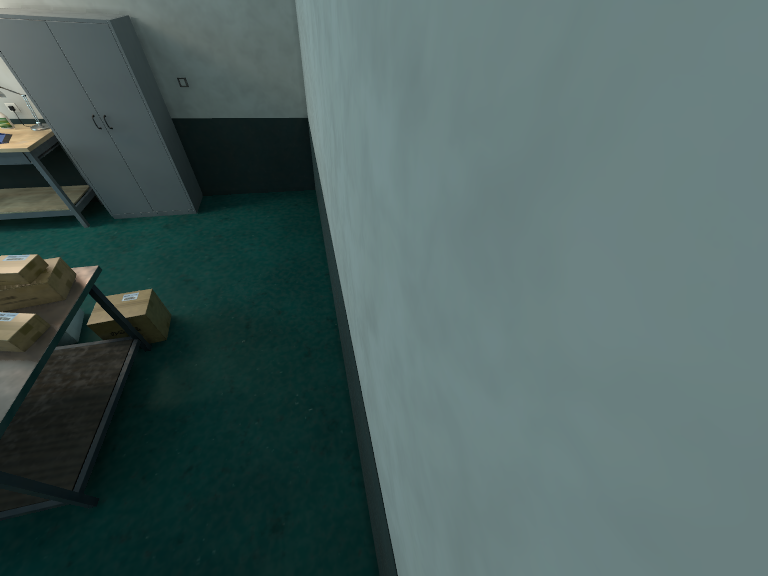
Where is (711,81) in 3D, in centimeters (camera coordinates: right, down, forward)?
(9.1, -5.7, 8.1)

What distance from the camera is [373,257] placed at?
0.597m

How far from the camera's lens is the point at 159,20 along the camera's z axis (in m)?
2.736

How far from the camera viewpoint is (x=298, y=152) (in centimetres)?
385.3

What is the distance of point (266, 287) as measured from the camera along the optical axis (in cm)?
287.7

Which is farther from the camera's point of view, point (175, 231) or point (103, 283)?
point (175, 231)

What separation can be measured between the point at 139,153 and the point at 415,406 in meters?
4.039

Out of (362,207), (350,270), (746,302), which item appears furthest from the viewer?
(350,270)

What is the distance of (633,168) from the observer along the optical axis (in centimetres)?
10.3

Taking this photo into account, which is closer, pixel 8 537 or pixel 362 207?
pixel 362 207

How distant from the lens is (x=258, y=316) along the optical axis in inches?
103.41

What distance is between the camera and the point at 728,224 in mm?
81

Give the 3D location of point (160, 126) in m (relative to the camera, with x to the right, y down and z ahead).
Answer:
(-2.297, -1.660, 2.997)

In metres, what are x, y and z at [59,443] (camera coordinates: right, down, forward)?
(-1.885, 0.903, 1.694)

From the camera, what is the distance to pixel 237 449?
6.181 feet

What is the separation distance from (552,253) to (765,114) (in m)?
0.077

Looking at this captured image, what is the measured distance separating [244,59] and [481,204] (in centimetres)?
401.9

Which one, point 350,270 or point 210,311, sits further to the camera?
point 210,311

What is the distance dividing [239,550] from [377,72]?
7.183 ft

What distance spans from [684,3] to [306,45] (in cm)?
250.3

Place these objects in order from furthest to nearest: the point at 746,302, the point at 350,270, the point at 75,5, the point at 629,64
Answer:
the point at 75,5 > the point at 350,270 > the point at 629,64 > the point at 746,302

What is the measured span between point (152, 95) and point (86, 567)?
3724 millimetres

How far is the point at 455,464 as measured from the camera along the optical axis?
0.995 feet
